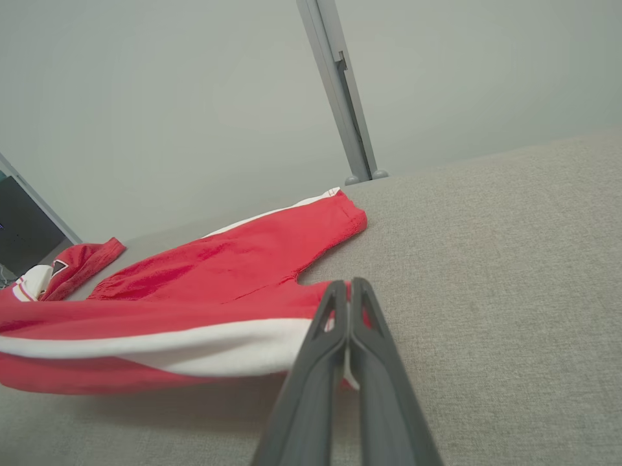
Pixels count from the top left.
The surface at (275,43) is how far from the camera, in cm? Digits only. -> 68.1
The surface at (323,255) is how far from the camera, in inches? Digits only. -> 12.9
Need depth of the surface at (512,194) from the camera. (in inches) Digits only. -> 12.1
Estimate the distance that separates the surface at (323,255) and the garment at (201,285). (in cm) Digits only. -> 13.5
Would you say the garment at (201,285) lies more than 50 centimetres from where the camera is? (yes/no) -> No.
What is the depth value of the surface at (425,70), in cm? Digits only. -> 63.7
